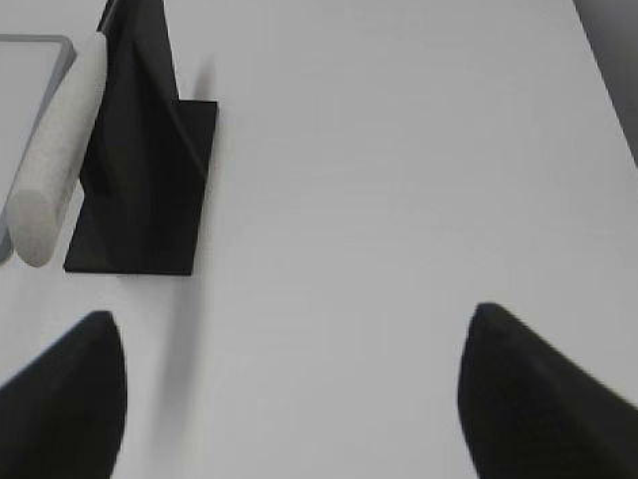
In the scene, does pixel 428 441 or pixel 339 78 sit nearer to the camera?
pixel 428 441

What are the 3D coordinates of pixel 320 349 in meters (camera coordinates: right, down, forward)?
(0.001, 0.063, 0.381)

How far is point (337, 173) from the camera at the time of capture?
1.509ft

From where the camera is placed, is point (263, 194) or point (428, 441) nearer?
point (428, 441)

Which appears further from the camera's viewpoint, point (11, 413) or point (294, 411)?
point (294, 411)

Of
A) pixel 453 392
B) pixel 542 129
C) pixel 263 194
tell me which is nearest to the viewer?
pixel 453 392

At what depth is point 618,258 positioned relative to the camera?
0.428 m

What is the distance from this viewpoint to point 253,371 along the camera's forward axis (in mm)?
371

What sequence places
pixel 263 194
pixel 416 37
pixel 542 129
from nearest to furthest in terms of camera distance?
pixel 263 194 < pixel 542 129 < pixel 416 37

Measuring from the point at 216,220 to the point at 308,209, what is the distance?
61 mm

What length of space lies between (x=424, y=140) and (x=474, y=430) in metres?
0.384

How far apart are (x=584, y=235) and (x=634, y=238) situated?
32 millimetres

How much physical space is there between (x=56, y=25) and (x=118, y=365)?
50.7 centimetres

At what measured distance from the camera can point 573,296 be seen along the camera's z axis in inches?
16.15

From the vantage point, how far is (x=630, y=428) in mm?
81

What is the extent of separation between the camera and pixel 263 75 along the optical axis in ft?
1.701

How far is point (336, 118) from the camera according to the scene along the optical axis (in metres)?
0.493

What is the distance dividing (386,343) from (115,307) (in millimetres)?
160

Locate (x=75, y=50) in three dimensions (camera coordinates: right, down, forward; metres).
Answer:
(-0.194, -0.150, 0.525)

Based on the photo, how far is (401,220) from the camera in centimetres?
43.8

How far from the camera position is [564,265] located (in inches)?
16.67

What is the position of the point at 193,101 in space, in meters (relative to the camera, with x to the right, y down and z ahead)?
(-0.094, -0.103, 0.491)

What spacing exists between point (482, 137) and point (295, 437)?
0.260 meters
